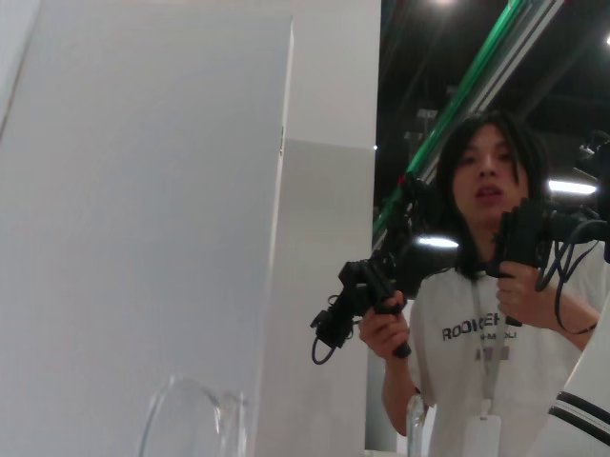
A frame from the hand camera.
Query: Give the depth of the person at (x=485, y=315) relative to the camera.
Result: 105.7 cm
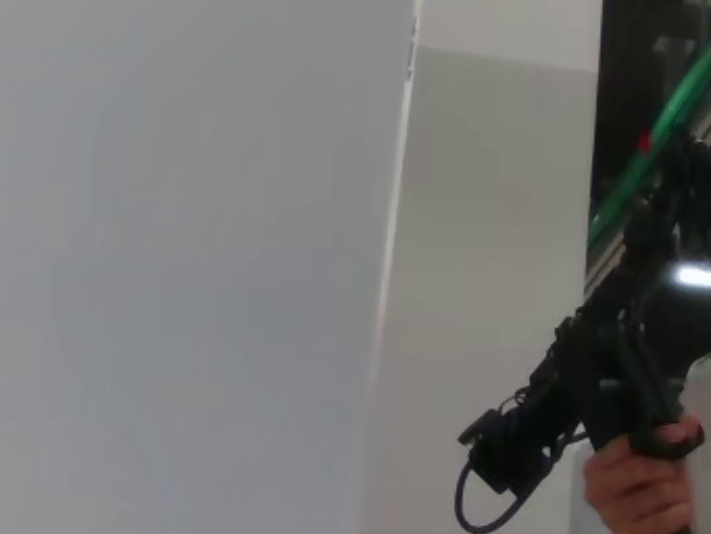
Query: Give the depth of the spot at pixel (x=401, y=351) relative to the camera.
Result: 184.7 cm
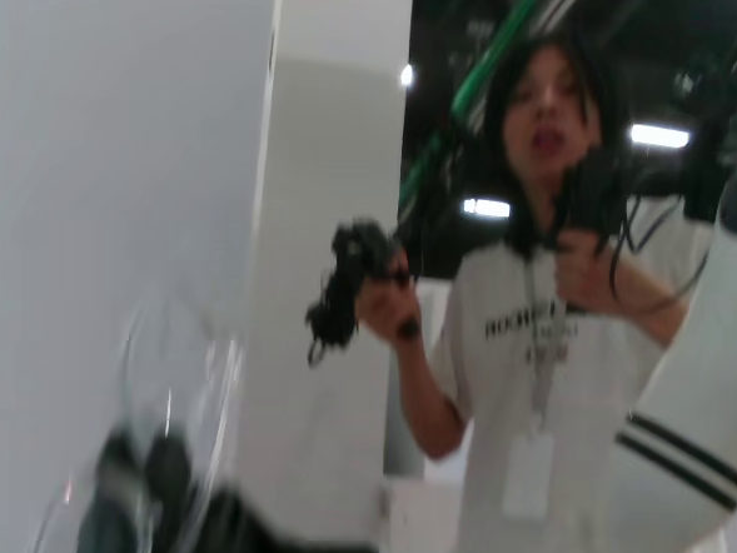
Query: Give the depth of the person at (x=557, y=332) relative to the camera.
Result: 103.2 cm
